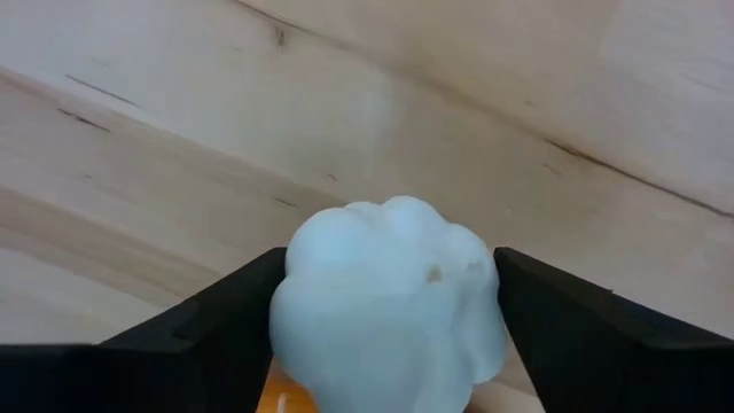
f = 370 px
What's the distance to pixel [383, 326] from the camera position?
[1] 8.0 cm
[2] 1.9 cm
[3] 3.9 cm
[1]
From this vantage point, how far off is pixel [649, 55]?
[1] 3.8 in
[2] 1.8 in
[1]
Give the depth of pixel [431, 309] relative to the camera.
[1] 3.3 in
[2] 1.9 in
[1]
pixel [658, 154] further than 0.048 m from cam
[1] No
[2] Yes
[2]
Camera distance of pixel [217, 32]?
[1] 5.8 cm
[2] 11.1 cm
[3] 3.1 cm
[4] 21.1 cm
[2]
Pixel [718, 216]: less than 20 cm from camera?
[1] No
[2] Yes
[2]
